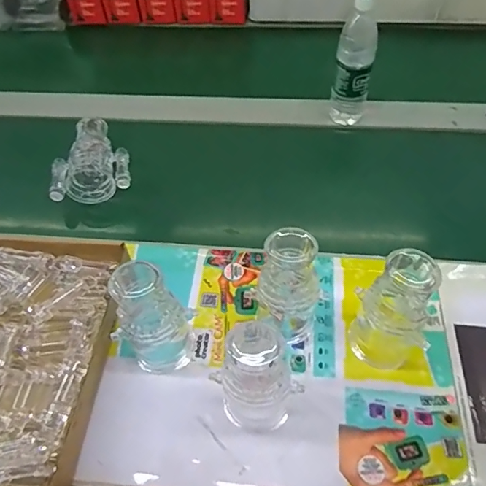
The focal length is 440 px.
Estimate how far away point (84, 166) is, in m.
0.747
